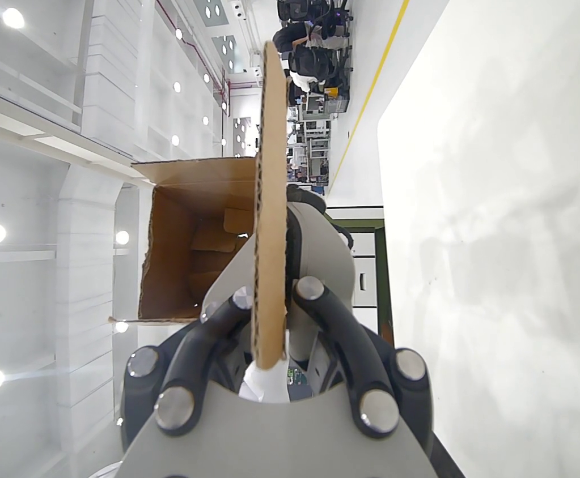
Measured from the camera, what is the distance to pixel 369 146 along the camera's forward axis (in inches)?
110.14

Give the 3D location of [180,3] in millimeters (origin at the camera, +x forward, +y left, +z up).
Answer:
(5421, 2466, 5250)

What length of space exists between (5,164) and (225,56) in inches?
205.60

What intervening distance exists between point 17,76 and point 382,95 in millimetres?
4510

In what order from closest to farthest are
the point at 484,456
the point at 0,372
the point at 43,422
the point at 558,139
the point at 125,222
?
the point at 558,139, the point at 484,456, the point at 0,372, the point at 43,422, the point at 125,222

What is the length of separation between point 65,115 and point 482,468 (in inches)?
211.38

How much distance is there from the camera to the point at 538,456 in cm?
21.4

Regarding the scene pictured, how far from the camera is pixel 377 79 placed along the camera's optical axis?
2.468 m

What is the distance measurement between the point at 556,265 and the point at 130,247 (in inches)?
224.72

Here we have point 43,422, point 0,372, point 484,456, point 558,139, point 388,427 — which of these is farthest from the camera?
point 43,422

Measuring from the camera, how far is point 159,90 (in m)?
5.230

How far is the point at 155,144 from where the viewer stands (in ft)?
16.986

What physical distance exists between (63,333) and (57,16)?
4.809 meters

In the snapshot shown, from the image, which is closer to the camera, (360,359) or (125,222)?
(360,359)

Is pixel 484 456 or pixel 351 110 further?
pixel 351 110

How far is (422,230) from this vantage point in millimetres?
428

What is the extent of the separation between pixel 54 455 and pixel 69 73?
18.367 feet

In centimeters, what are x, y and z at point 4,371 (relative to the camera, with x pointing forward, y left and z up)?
(321.9, 368.1, -172.9)

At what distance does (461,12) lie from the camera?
26.9 cm

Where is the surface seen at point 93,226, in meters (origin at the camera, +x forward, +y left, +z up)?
(4.381, 3.307, 0.208)

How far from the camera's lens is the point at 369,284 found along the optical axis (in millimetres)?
1686

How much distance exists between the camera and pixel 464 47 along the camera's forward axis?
0.895ft

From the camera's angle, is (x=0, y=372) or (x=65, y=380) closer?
(x=0, y=372)
